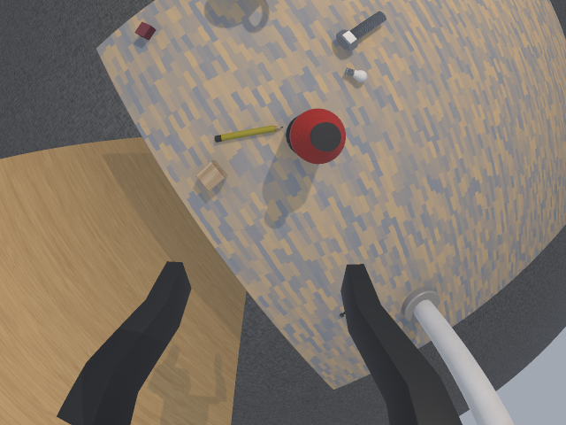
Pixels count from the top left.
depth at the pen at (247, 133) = 37.1 cm
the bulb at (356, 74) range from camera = 34.3 cm
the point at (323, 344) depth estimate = 51.9 cm
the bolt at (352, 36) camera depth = 31.1 cm
